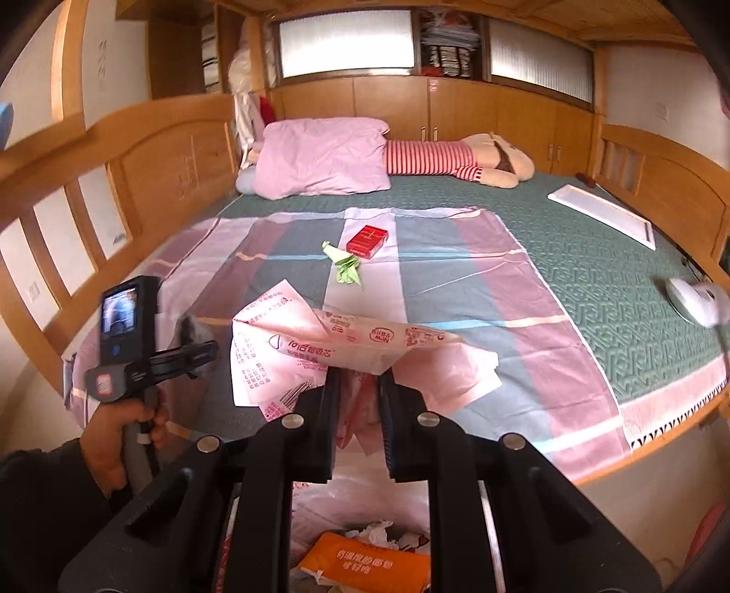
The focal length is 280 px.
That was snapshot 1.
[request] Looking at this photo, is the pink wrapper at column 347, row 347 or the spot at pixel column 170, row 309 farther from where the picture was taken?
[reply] The spot at pixel column 170, row 309.
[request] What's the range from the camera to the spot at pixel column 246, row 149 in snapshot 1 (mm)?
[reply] 1063 millimeters.
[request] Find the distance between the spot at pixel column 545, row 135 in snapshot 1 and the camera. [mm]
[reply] 1145 millimeters.
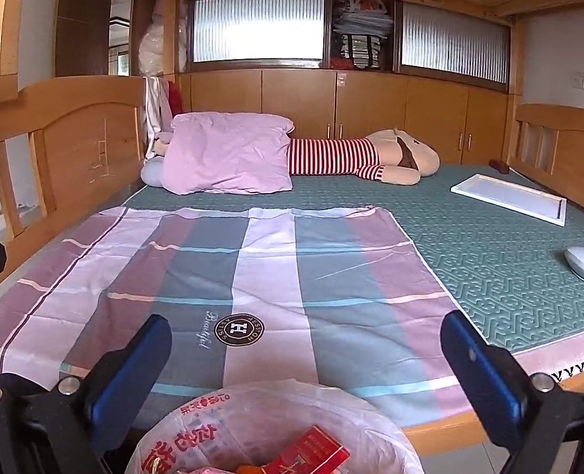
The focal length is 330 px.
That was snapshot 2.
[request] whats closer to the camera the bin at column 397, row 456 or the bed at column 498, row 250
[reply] The bin.
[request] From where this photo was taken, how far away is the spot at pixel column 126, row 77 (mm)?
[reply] 1035 millimeters.
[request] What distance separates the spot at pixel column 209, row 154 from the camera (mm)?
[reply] 1177 millimeters.
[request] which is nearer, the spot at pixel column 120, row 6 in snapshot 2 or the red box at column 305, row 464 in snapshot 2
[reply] The red box at column 305, row 464 in snapshot 2.
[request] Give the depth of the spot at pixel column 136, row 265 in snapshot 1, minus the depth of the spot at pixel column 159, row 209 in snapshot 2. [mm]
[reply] -441 millimeters.
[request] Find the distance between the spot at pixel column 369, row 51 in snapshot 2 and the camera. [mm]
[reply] 1595 millimeters.
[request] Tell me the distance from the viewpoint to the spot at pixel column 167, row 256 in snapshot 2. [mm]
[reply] 722 millimeters.
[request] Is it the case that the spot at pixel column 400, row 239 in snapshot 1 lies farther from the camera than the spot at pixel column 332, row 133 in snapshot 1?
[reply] No.
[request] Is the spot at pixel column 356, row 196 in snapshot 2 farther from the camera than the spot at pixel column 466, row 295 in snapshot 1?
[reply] Yes.
